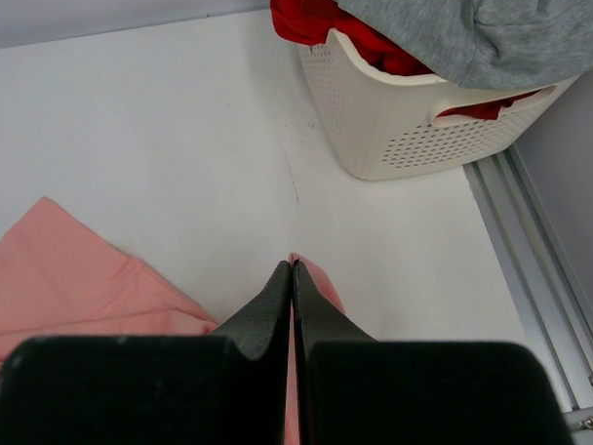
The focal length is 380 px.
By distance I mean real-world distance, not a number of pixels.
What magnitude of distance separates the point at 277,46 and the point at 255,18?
0.229 ft

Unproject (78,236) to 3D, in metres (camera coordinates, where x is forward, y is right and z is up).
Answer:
(0.455, -0.262, -0.017)

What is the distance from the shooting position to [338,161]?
0.49 meters

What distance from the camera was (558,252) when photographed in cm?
45.4

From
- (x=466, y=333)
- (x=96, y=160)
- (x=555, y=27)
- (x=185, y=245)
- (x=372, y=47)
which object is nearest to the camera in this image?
(x=555, y=27)

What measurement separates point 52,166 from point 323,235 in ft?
1.20

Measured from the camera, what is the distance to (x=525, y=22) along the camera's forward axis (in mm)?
250

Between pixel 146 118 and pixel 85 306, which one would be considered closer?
pixel 85 306

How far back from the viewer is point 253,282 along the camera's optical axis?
0.43m

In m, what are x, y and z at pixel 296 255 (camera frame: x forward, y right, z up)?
(0.435, -0.001, -0.037)

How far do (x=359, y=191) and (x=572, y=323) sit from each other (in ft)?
0.92

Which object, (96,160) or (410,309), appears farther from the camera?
(96,160)

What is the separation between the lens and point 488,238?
444mm

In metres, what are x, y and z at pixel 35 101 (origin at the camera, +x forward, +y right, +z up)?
(0.536, -0.370, 0.171)

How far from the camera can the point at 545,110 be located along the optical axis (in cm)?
45.1

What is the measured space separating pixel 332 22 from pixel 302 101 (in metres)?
0.21

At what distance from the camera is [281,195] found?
1.540 ft

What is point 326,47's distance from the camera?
372 mm

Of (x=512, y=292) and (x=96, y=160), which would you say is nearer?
(x=512, y=292)

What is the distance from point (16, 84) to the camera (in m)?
0.55

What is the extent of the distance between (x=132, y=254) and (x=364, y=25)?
345mm

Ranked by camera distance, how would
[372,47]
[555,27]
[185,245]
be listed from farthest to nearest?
[185,245] → [372,47] → [555,27]

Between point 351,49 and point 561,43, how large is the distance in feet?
0.48
